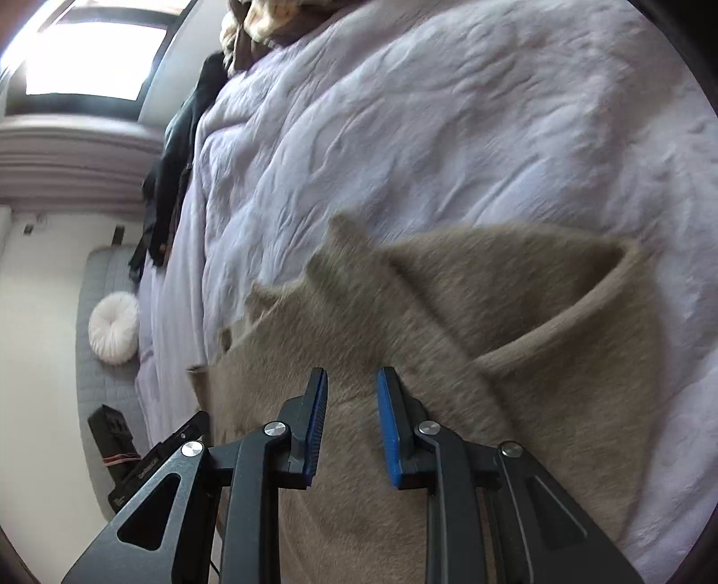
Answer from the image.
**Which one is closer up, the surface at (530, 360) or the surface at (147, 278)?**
surface at (530, 360)

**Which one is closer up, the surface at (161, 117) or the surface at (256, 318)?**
surface at (256, 318)

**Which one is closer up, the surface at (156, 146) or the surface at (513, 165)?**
surface at (513, 165)

